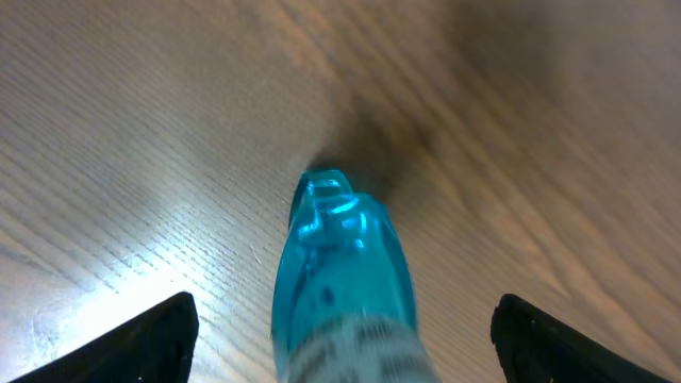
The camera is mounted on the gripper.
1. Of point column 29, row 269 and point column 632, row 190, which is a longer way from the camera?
Point column 632, row 190
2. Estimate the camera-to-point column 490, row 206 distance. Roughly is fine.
22 centimeters
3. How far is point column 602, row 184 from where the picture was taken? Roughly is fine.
23 centimeters
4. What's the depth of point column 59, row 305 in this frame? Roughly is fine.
20 centimeters
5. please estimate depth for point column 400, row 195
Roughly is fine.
21 centimeters
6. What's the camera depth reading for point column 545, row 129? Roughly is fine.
22 centimeters
